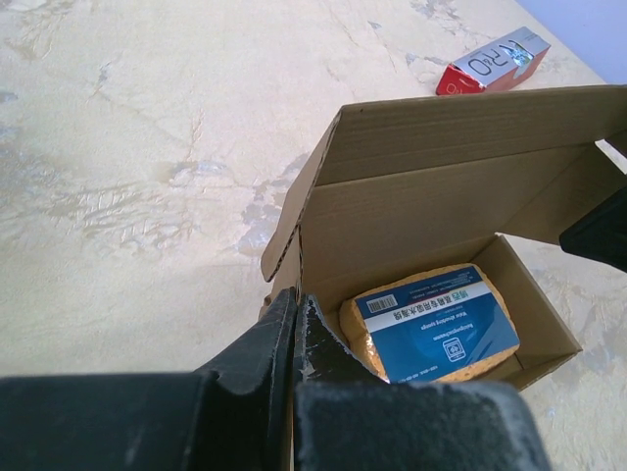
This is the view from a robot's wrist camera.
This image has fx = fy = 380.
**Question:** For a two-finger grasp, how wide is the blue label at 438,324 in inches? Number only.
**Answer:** 2.3

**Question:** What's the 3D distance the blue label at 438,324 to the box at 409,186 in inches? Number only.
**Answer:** 4.4

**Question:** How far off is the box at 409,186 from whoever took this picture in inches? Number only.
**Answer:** 6.3

